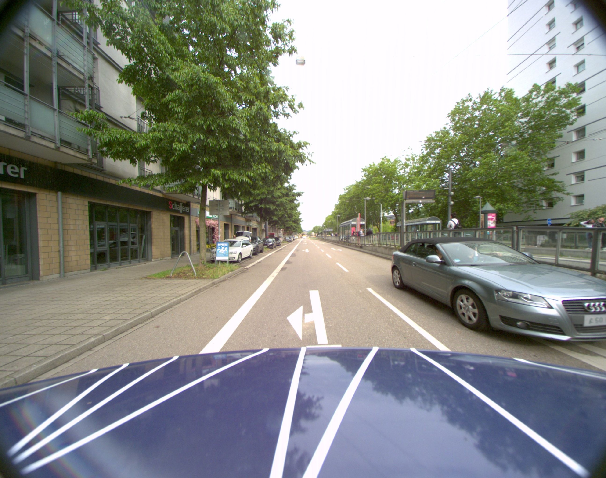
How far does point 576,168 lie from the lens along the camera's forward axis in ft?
88.4

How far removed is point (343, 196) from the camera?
64.2 m

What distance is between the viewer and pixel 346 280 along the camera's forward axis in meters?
7.74

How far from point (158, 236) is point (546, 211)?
47.0 m

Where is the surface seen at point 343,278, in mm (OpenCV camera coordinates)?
(1509, 1417, 8187)

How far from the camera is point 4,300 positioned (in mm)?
5565

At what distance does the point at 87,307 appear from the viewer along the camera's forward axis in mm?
5012

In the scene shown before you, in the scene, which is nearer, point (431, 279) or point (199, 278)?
point (431, 279)

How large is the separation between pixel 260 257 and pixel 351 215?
55.1 metres

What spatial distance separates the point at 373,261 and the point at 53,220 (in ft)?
47.1

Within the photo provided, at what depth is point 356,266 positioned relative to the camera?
430 inches

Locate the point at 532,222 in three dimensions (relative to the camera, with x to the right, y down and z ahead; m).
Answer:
(32.68, -2.75, 30.50)

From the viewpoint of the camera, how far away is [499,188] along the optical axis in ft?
88.2

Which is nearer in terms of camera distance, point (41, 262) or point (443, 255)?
point (443, 255)

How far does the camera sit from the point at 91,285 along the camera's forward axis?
7.20 meters

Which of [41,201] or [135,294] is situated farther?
[41,201]

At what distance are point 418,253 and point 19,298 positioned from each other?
424 inches

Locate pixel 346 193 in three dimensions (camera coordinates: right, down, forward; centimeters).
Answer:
(1224, -1378, 6134)

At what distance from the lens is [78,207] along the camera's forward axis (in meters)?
8.44

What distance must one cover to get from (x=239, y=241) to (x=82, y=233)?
24.7 feet

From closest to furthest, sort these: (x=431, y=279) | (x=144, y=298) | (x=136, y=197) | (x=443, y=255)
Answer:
1. (x=431, y=279)
2. (x=443, y=255)
3. (x=144, y=298)
4. (x=136, y=197)

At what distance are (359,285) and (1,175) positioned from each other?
36.5 ft

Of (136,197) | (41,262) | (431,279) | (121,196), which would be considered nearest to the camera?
(431,279)
